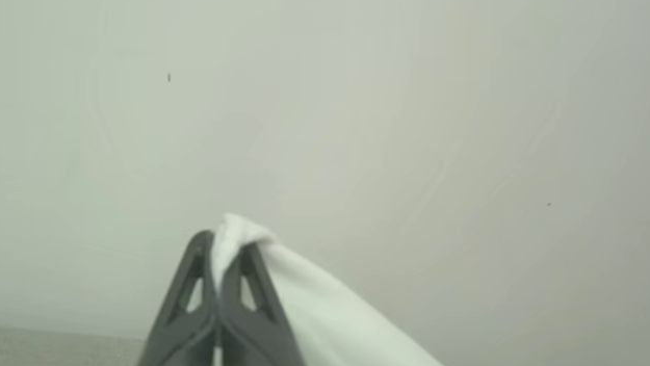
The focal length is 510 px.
Operator: depth from camera for the spot at x=95, y=144
I need it in metres.
Robot: 0.536 m
Operator: What's the depth to the spot at x=185, y=176? I need it in metres.
Robot: 0.585 m
Operator: camera to the spot at x=245, y=14 distance pls
I need it in metres.
Robot: 0.573 m
